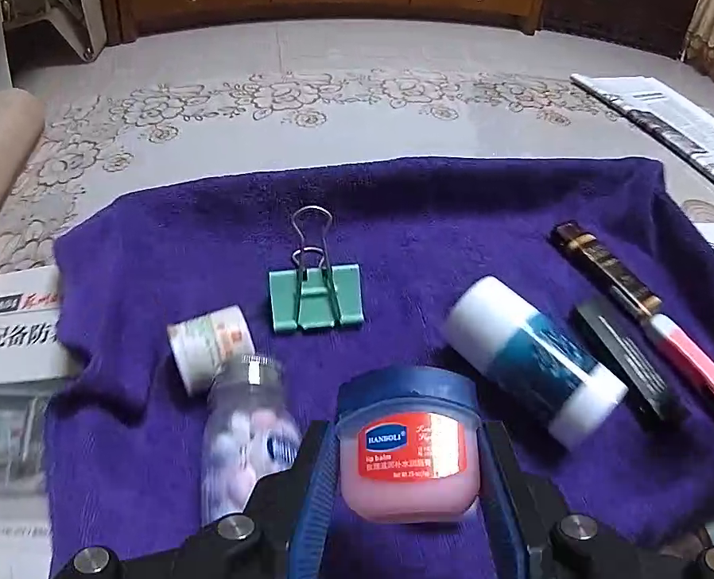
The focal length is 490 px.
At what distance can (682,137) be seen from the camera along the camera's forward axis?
0.41 metres

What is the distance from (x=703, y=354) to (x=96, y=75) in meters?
1.83

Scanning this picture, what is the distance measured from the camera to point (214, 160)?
1.059 ft

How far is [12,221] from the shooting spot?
277mm

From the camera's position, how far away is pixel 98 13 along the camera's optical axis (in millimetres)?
1472

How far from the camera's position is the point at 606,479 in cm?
17.5

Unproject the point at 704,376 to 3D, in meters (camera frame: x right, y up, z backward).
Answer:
(0.173, -0.042, -0.197)

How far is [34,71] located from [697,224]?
2150mm

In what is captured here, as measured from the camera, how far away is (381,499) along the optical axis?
102 millimetres

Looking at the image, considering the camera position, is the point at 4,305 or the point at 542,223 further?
the point at 542,223

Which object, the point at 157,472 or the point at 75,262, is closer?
the point at 157,472

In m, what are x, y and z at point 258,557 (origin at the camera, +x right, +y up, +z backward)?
(-0.017, -0.044, -0.072)

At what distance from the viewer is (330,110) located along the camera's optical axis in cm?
37.7

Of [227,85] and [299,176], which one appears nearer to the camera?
[299,176]

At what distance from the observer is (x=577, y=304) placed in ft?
0.75

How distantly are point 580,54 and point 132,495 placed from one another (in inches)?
89.25

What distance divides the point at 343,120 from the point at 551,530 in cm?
34.5

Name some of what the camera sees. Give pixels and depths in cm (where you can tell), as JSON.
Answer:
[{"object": "black bar", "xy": [628, 355], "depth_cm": 20.6}, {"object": "clear bottle", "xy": [246, 442]}, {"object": "pink lip balm jar", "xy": [407, 455], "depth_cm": 10.4}, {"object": "pink pen", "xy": [702, 372], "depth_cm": 19.9}, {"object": "dark tube", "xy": [605, 264], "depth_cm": 24.9}, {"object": "green binder clip", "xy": [317, 295], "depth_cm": 21.9}]
